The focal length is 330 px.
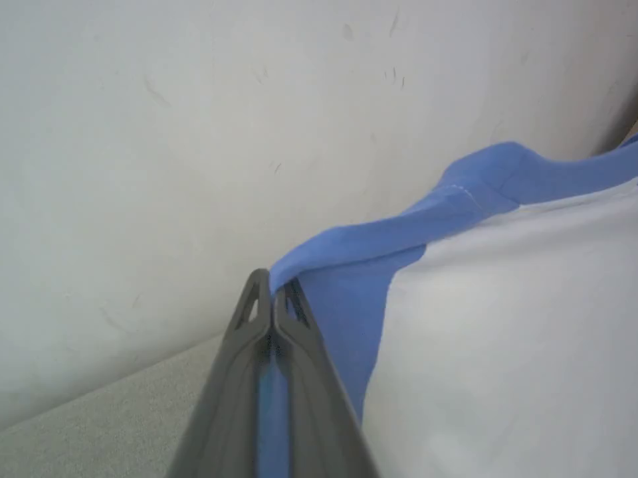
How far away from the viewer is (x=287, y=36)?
12.28 inches

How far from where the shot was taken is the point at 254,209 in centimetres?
40.9

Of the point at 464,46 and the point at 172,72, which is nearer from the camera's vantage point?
the point at 172,72

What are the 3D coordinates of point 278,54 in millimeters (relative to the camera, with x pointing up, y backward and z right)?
(178, -317, -40)

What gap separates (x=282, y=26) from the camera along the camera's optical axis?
0.304m

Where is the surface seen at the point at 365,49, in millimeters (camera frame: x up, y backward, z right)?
(207, -367, 50)

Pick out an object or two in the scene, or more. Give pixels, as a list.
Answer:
- garment (524, 318)

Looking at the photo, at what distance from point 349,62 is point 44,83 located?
0.944ft

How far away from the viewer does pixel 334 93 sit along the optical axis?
37.7 cm

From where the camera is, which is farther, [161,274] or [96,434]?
[161,274]

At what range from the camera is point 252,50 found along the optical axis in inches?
11.84

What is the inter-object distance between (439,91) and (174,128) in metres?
0.359

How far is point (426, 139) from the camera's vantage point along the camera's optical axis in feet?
1.681

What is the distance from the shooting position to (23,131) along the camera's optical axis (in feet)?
0.764

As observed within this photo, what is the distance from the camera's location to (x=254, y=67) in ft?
1.018

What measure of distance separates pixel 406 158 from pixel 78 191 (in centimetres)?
43.0

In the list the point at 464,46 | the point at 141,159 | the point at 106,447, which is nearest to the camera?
the point at 106,447

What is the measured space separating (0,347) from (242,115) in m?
0.377
